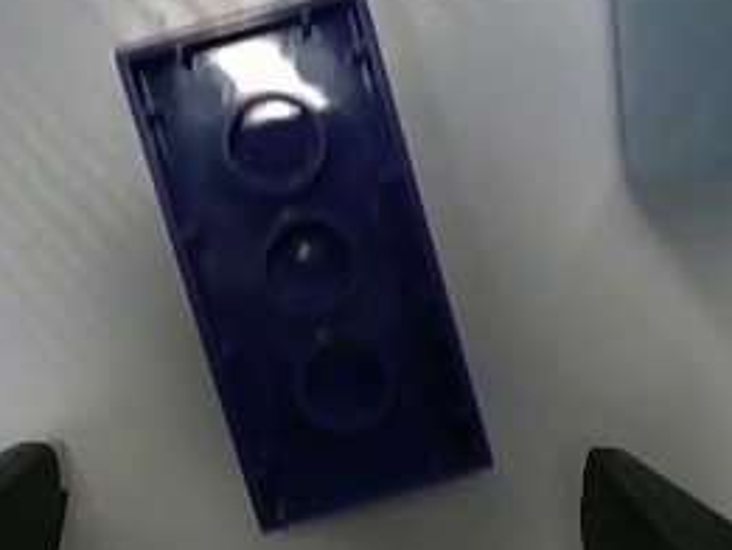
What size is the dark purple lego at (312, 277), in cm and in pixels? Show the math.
True size ≈ 6.4 cm
Edges: (238, 19), (375, 496)
Size in pixels = √((375 - 238)² + (496 - 19)²) = 496 px
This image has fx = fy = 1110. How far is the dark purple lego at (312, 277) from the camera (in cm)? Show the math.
Distance = focal length × true size / size in pixels = 1110 × 6.4 / 496 = 14.3 cm
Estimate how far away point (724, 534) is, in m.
0.108
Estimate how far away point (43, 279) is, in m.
0.147
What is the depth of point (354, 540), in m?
0.154
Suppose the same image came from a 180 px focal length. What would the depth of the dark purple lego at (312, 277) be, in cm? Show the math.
Distance = focal length × true size / size in pixels = 180 × 6.4 / 496 = 2.3 cm
